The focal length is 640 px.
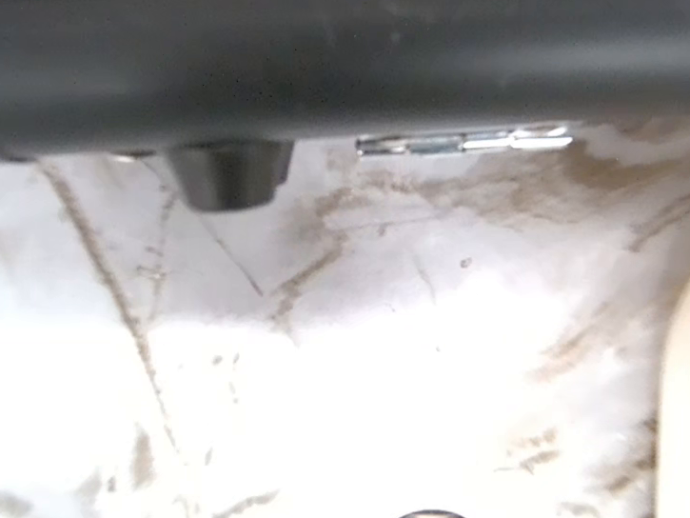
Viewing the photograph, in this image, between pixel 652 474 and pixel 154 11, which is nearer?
pixel 154 11

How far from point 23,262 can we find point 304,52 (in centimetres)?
9.4

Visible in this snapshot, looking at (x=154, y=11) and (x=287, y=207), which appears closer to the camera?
(x=154, y=11)

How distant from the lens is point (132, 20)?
0.222 feet

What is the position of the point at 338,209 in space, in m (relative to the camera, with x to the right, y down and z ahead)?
(0.000, -0.010, 0.135)

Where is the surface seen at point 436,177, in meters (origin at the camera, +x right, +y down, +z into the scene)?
(0.020, -0.016, 0.132)

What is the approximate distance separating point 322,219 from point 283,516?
0.206ft

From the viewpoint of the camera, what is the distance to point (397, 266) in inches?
5.37

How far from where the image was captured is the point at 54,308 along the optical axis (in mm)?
141

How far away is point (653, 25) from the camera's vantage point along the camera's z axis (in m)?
0.07

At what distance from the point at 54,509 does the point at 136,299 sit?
47 mm

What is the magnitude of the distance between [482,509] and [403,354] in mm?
39

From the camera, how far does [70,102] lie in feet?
0.23

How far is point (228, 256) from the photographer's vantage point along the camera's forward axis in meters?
0.14

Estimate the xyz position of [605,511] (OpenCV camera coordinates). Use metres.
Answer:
(0.062, 0.055, 0.145)

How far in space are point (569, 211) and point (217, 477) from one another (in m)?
0.09

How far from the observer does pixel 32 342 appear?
14.3cm

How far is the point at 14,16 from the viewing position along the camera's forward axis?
0.07 m

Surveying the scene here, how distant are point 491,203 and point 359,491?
0.219ft

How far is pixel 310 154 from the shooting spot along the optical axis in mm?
133

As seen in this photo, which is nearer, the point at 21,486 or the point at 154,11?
the point at 154,11
